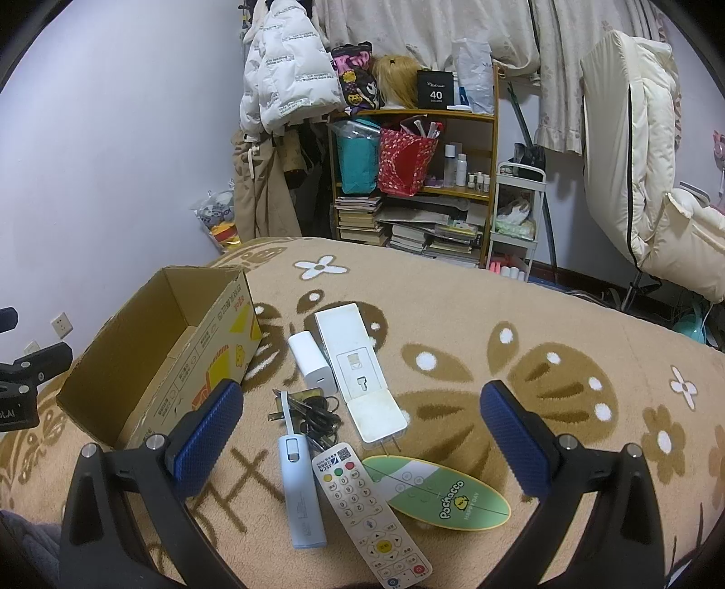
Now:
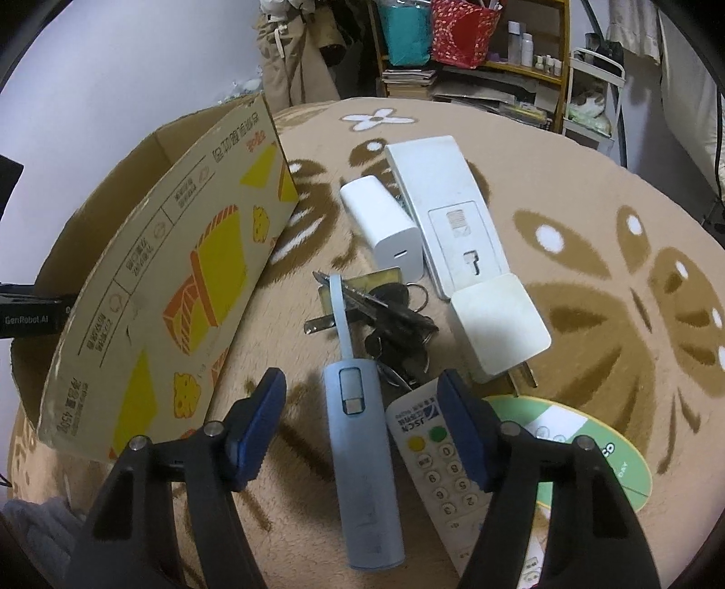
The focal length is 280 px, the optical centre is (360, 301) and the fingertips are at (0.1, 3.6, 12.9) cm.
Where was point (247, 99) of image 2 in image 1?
[232, 271]
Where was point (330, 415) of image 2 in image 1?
[281, 462]
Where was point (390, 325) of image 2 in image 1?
[314, 418]
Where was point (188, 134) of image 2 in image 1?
[190, 280]
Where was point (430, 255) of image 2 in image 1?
[338, 380]
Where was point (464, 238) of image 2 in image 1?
[357, 370]
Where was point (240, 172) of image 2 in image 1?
[230, 324]
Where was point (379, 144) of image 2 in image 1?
[318, 294]
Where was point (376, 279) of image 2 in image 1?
[307, 393]
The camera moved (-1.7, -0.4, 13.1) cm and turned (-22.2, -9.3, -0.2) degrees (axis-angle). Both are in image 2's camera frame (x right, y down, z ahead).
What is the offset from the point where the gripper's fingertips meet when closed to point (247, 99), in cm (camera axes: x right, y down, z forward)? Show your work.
Same point in image 1: (232, 271)
Lens distortion: too large to triangulate
Estimated depth ≈ 14.7 cm
Right of the camera ≈ -8.0 cm
Down from the camera ≈ -14.2 cm
From the fingertips = (right, down, depth) − fingertips = (-8.0, -14.2, 14.7) − (0.1, 3.6, 12.9) = (-8.1, -17.8, 1.8) cm
If I closed now, would that point be between the fingertips? no
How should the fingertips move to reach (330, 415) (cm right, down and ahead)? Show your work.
Same point in image 1: (281, 462)
Lens distortion: too large to triangulate
Estimated depth ≈ 12.2 cm
Right of the camera ≈ -1.4 cm
Down from the camera ≈ 5.3 cm
From the fingertips = (right, down, depth) − fingertips = (-1.4, 5.3, 12.2) − (0.1, 3.6, 12.9) = (-1.5, 1.7, -0.7) cm
If I closed now, would that point be between the fingertips? maybe
